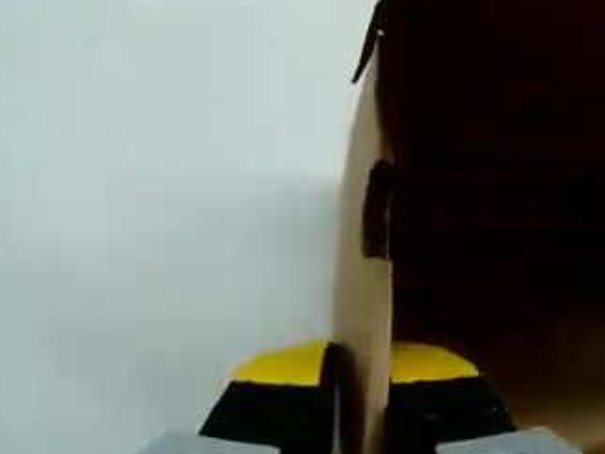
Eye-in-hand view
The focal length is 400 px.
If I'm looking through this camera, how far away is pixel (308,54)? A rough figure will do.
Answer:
26 cm.
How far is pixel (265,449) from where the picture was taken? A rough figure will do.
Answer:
7 cm.
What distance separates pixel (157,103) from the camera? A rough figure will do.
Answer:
23 cm.
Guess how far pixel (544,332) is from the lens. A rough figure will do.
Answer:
16 cm.
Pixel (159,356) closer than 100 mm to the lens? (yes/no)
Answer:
No.
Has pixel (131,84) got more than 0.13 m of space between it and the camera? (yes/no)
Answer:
Yes.
